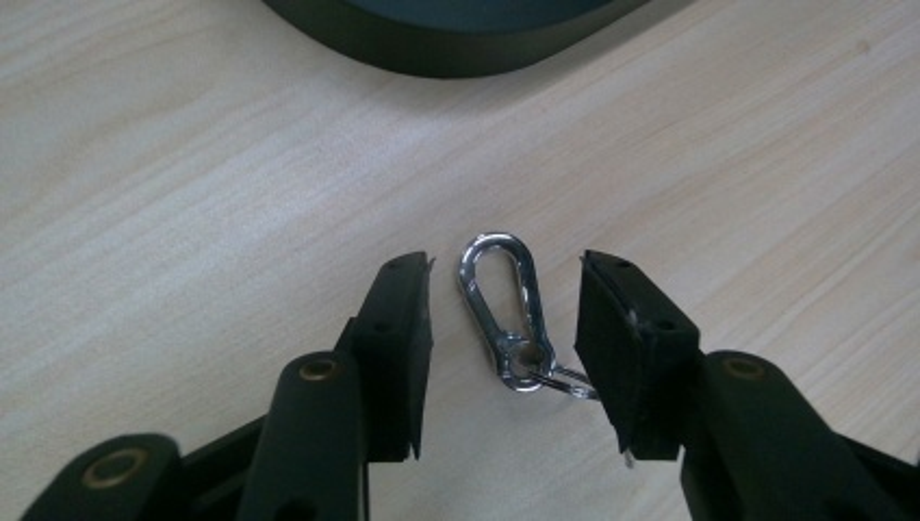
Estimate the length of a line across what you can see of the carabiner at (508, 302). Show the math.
Physical size ~ 5.1 cm
Edge pixels: (477, 237), (548, 386)
Size in pixels = sqrt((548 - 477)**2 + (386 - 237)**2) = 165 px
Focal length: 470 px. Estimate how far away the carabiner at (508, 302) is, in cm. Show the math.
Depth = focal length * physical size / size in pixels = 470 * 5.1 / 165 = 14.5 cm
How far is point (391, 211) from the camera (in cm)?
13.9
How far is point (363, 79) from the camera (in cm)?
13.7
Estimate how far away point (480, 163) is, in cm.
14.5
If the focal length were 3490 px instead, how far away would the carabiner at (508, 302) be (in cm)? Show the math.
Depth = focal length * physical size / size in pixels = 3490 * 5.1 / 165 = 107.9 cm
